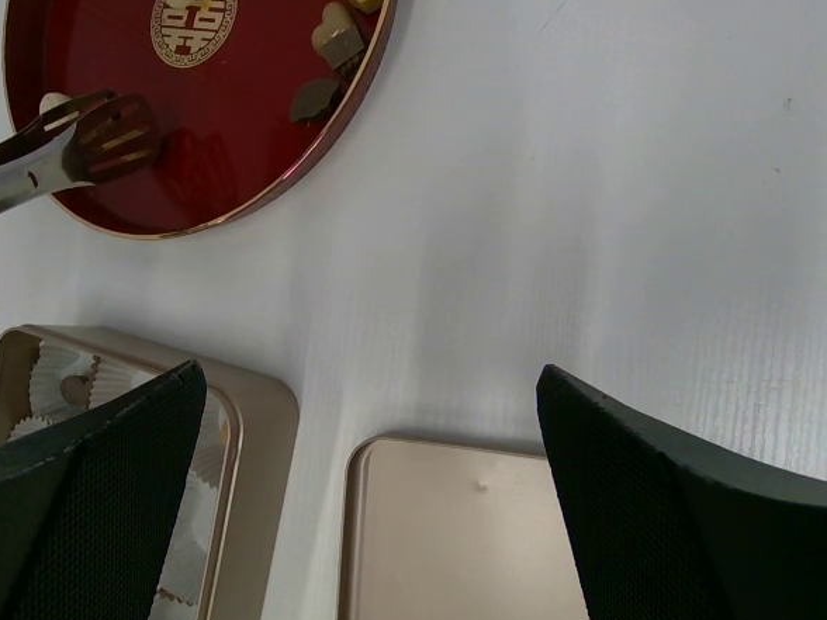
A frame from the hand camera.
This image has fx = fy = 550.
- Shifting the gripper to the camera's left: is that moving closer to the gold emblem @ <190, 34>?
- Yes.
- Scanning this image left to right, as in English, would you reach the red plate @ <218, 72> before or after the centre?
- Before.
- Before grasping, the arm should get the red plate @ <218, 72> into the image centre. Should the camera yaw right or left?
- Left.
